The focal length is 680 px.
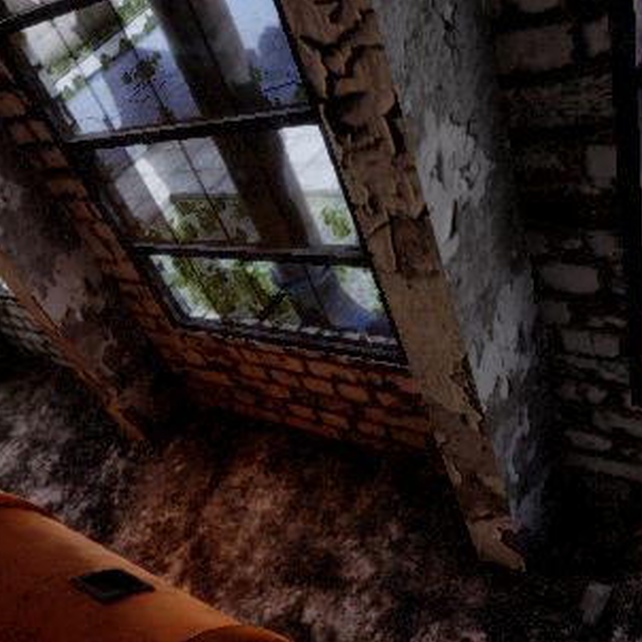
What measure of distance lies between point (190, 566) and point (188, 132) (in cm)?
400

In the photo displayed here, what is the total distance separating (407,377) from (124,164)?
1361cm

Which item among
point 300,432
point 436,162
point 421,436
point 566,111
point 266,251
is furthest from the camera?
point 300,432

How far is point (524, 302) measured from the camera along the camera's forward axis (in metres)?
4.22

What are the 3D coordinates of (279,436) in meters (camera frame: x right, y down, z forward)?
(-0.47, 1.29, 7.37)

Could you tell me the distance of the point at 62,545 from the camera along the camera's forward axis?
15.2ft

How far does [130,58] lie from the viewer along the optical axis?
85.9 ft

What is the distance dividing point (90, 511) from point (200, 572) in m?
2.00

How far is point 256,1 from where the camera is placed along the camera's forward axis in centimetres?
2478

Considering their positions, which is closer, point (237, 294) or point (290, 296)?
point (290, 296)

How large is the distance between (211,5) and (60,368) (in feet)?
20.7

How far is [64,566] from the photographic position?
4285 millimetres

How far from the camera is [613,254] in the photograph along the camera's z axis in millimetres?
3878

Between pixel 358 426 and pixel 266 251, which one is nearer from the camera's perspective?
pixel 266 251

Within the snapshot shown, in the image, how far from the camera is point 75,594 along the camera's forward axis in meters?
3.94

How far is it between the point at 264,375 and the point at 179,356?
4.27ft

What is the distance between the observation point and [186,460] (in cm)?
760

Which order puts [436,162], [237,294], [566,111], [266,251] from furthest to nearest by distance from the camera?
[237,294] > [266,251] > [566,111] > [436,162]

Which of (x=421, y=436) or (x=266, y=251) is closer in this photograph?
(x=266, y=251)

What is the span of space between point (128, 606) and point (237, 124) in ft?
10.5

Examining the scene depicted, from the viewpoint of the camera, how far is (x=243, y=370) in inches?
278

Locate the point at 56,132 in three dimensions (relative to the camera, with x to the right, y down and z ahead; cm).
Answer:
(-228, -157, 598)

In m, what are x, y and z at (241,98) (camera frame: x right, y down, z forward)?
(-0.72, -1.85, 6.22)
